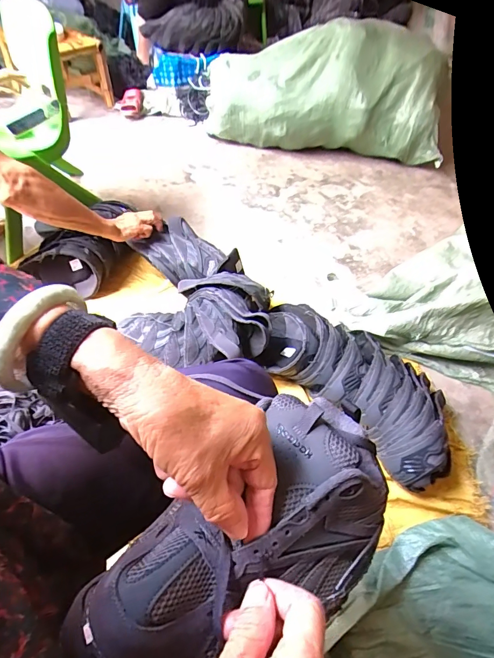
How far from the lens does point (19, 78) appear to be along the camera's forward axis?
98.9 cm

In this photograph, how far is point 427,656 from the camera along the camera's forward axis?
22.94 inches

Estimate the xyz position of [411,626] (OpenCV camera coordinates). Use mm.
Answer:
(267, 484, 615)

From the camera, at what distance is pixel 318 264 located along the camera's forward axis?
3.830ft

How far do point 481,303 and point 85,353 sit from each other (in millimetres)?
881

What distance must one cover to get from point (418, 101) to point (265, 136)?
1.865 ft

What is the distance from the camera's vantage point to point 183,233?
0.987 meters

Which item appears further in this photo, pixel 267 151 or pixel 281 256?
pixel 267 151

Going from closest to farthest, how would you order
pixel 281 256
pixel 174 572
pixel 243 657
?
pixel 243 657
pixel 174 572
pixel 281 256

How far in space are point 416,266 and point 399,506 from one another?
62.0cm

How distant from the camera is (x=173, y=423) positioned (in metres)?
0.217

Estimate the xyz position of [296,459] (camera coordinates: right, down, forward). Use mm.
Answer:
(36, 97, 280)

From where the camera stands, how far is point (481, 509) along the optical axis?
2.375 ft

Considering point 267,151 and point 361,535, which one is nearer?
point 361,535

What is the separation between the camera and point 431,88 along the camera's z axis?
1.373 meters

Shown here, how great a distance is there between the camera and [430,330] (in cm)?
88.6

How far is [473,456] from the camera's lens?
79.2 centimetres

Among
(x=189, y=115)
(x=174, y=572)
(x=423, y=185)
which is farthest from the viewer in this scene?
(x=189, y=115)

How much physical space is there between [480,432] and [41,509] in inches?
34.20

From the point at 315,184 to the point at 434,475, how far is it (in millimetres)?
1110

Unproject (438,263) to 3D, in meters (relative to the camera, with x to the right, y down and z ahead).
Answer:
(0.512, -0.176, 1.013)

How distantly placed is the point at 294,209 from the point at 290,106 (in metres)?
0.411
